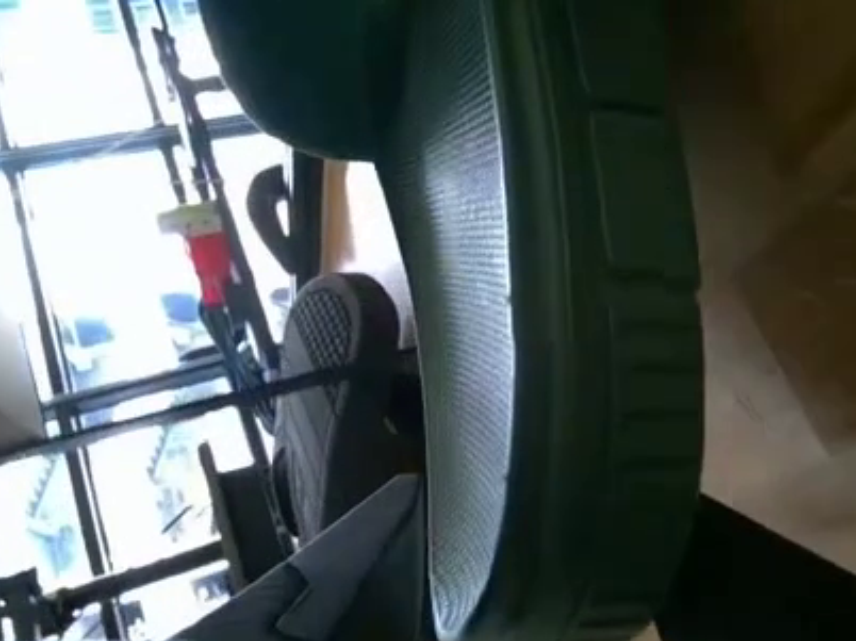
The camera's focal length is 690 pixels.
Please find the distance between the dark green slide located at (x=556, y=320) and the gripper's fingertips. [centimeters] Close to 4.4 cm.
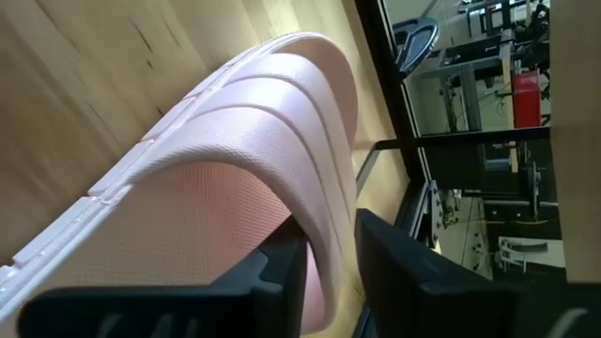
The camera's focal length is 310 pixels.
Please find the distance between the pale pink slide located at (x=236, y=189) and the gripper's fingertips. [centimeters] Close to 6.4 cm.
